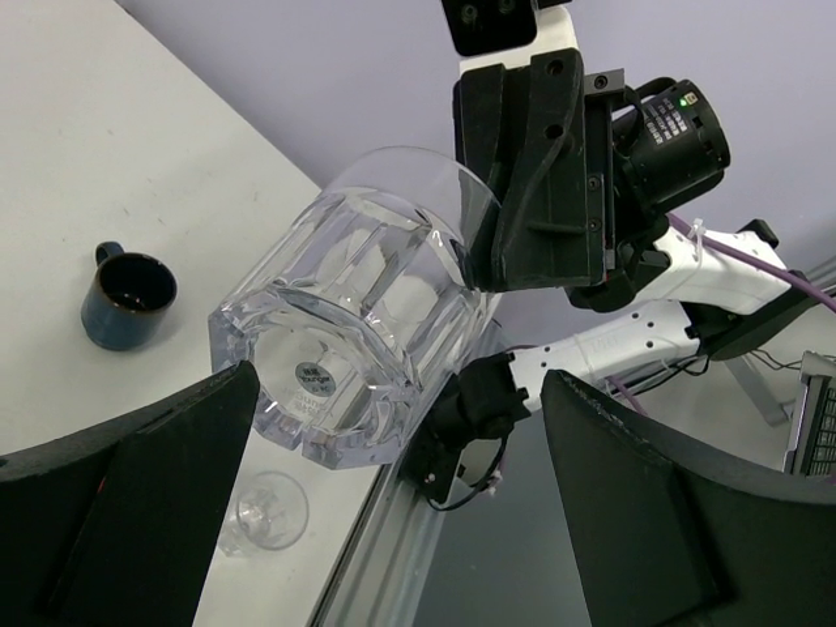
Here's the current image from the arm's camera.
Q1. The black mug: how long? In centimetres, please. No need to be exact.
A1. At its longest, the black mug measures roughly 9cm.

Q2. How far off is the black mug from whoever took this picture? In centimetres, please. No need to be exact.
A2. The camera is separated from the black mug by 48cm.

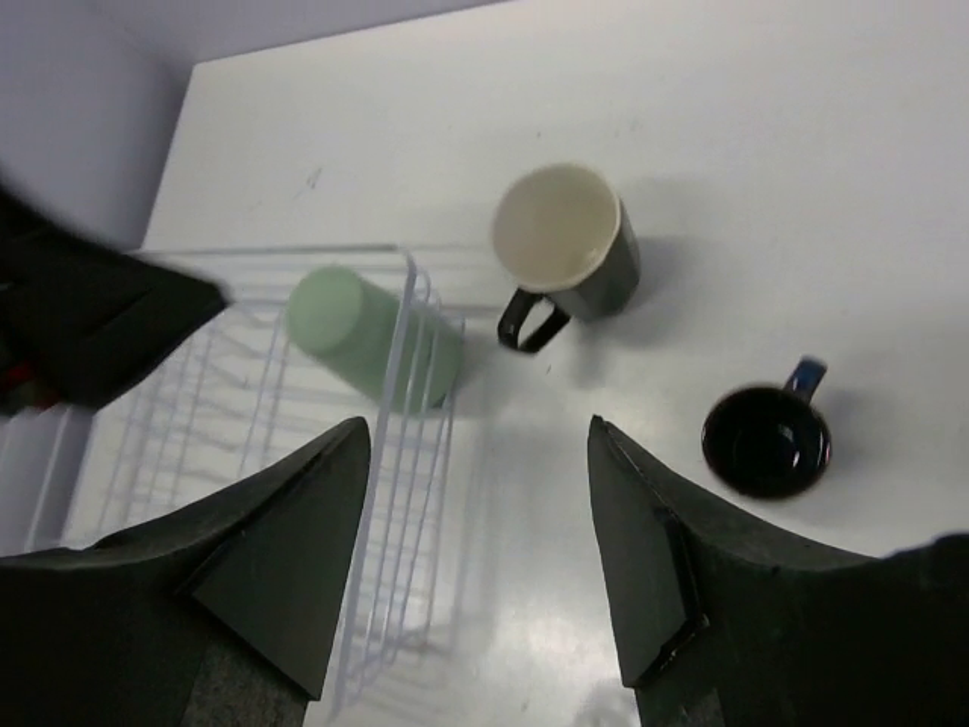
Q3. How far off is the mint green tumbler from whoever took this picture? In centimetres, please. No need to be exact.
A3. The camera is separated from the mint green tumbler by 37cm.

